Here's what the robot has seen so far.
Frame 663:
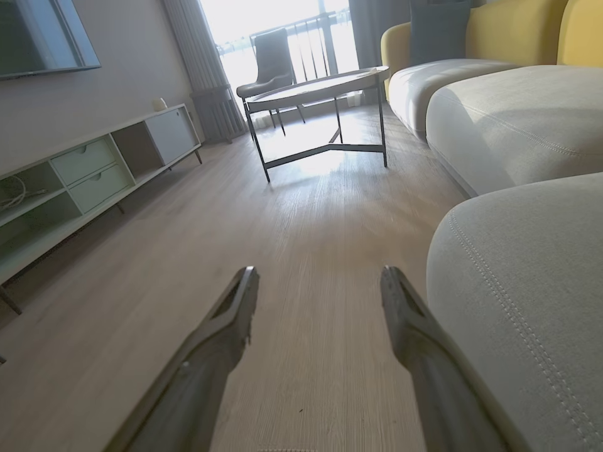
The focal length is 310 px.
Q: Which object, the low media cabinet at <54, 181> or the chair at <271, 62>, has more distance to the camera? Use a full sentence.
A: Comparing the chair at <271, 62> and the low media cabinet at <54, 181>, the more distant object is the chair.
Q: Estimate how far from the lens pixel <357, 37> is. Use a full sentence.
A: Pixel <357, 37> is at a depth of 314 centimeters.
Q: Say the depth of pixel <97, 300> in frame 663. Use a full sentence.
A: Pixel <97, 300> in frame 663 lies at roughly 118 centimeters from the camera.
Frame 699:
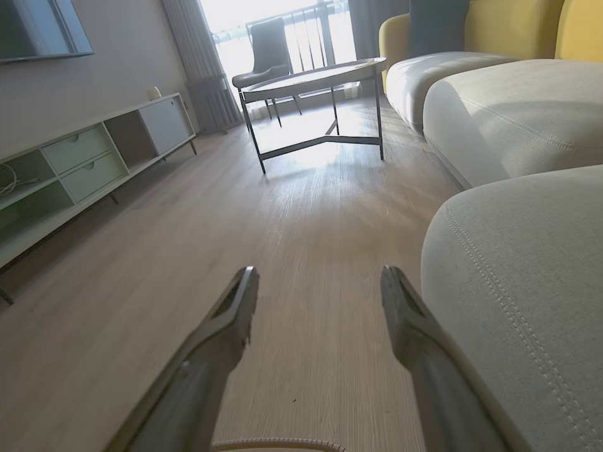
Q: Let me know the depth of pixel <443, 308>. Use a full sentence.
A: Seen from the camera, pixel <443, 308> lies at a depth of 42 centimeters.
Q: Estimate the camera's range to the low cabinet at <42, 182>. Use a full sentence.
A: In this image, the depth of the low cabinet at <42, 182> is roughly 143 centimeters.
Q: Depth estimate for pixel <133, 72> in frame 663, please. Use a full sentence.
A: The distance from the camera to pixel <133, 72> in frame 663 is 267 centimeters.
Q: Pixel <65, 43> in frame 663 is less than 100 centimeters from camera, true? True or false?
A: false
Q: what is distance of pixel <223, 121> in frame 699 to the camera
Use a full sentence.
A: Pixel <223, 121> in frame 699 appears at a camera distance of 328 centimeters.
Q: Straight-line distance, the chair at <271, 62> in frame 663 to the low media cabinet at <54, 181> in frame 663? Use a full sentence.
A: From the chair at <271, 62> in frame 663 to the low media cabinet at <54, 181> in frame 663 it is 234 centimeters.
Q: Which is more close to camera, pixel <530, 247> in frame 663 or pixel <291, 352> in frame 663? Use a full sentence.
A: Of the two, pixel <530, 247> in frame 663 and pixel <291, 352> in frame 663, the one nearest the camera is pixel <530, 247> in frame 663.
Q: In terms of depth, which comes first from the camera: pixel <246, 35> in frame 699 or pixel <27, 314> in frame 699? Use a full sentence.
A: The nearer to the camera, of pixel <246, 35> in frame 699 and pixel <27, 314> in frame 699, is pixel <27, 314> in frame 699.
